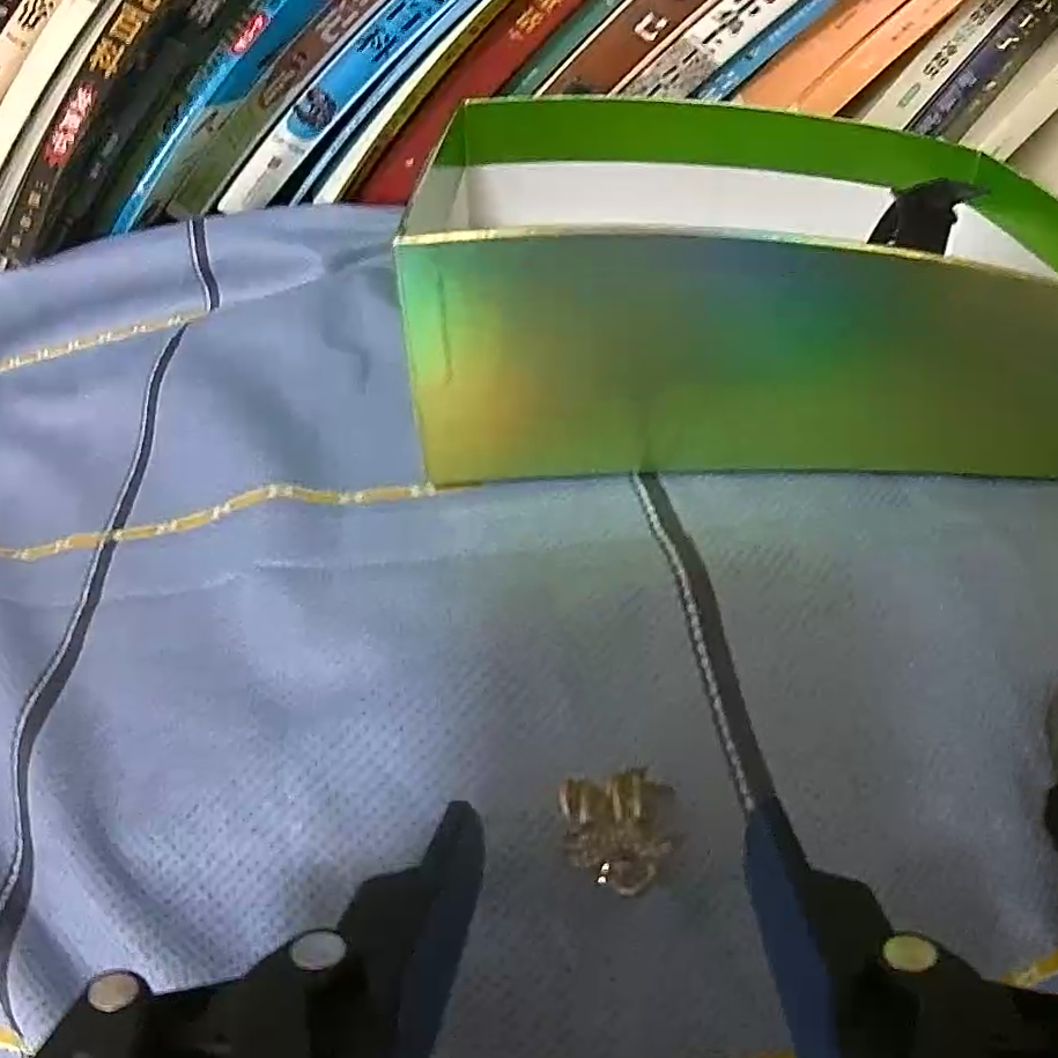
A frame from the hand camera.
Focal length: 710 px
From the camera's point of view, is the blue cloth or the gold brooch at [613, 822] farther away?
The blue cloth.
How wide do my fingers need to spread to hold the gold brooch at [613, 822] in millimetres?
Approx. 19mm.
the depth at the green box at [633, 285] in millimetres?
Approx. 146mm.
distance the blue cloth at [93, 640] and the gold brooch at [613, 822]
In millimetres, please.
Approx. 144mm.
